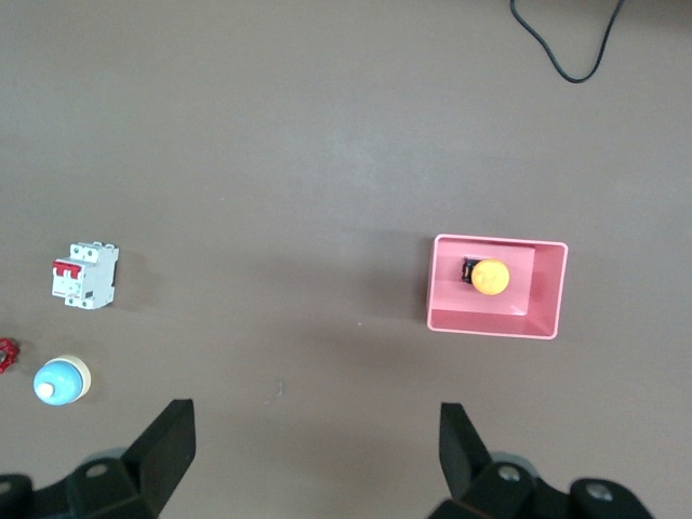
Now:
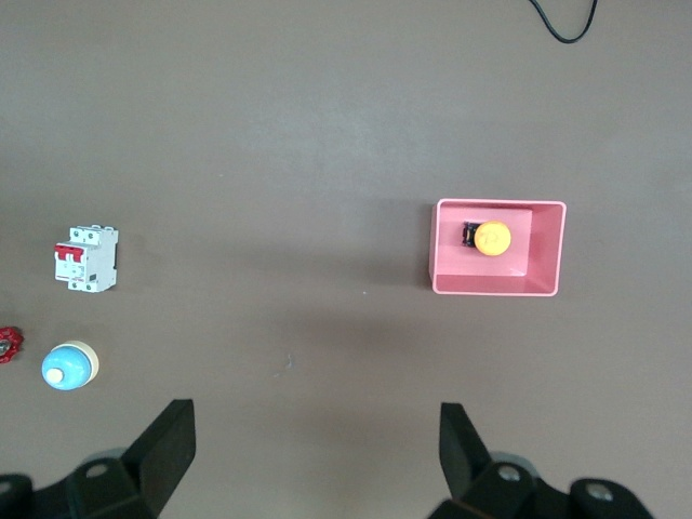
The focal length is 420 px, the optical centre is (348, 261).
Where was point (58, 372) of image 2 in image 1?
[49, 387]
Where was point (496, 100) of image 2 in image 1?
[501, 136]
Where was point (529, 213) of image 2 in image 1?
[531, 251]
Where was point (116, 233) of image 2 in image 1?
[116, 250]
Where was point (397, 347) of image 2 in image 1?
[391, 381]
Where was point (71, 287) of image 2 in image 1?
[68, 302]
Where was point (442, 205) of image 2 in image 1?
[441, 241]
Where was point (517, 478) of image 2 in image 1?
on the gripper
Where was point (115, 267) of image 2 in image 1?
[113, 285]
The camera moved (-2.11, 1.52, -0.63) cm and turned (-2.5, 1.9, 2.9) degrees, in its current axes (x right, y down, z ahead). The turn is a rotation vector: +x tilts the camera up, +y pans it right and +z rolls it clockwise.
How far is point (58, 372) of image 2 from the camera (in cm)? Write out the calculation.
In image 1: (49, 387)
Lens distortion: small
With the camera's turn undone = (49, 387) rotated by (2.5, -1.9, -2.9) degrees = (38, 385)
Parallax in x = 38 - 58 = -20 px
Pixels from centre = 38 - 348 = -310 px
Depth = (focal length · move right - pixels from centre · move ahead) / parallax = (420 · (-2.11) - (-310) · (-0.63)) / (-20) = (-886.2 - 195.3) / (-20) = -1081.5 / (-20) = 54.1 cm
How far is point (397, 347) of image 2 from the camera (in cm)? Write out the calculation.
In image 1: (391, 381)
Lens distortion: small
With the camera's turn undone = (391, 381) rotated by (2.5, -1.9, -2.9) degrees = (382, 359)
Parallax in x = 382 - 397 = -15 px
Pixels from centre = 382 - 348 = 34 px
Depth = (focal length · move right - pixels from centre · move ahead) / parallax = (420 · (-2.11) - 34 · (-0.63)) / (-15) = (-886.2 - (-21.42)) / (-15) = -864.78 / (-15) = 57.7 cm
